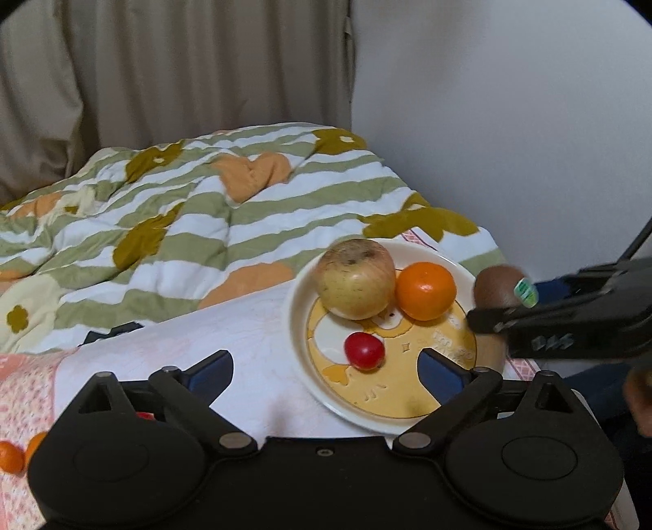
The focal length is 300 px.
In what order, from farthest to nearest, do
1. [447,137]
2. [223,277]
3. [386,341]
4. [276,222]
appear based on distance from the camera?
[447,137] → [276,222] → [223,277] → [386,341]

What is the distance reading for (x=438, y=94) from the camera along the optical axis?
28.65 inches

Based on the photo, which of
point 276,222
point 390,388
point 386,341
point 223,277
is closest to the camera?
point 390,388

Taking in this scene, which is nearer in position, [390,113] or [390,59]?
[390,59]

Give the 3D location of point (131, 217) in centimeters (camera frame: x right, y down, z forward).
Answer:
(-50.6, -17.4, 66.5)

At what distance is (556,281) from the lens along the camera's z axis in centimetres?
18.6

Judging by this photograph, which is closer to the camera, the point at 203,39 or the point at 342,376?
the point at 342,376

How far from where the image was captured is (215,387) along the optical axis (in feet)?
0.403

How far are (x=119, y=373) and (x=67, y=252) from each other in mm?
596

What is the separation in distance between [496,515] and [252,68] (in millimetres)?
1372

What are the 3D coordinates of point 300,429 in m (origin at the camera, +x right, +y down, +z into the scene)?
(-0.020, 0.113, 0.217)

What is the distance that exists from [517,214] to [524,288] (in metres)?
0.606

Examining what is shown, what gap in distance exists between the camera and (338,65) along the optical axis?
1.018 m

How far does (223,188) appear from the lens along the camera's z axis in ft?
2.250

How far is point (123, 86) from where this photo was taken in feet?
2.589

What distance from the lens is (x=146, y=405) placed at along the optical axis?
0.085m

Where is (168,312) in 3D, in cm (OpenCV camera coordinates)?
(-27.1, 4.8, 47.5)

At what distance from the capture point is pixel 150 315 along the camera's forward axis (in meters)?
0.449

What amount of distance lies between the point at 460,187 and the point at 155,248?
81.7 centimetres

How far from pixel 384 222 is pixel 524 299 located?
0.414 metres

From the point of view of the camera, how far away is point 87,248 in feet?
1.877

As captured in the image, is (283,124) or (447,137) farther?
(283,124)

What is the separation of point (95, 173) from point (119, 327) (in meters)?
0.755
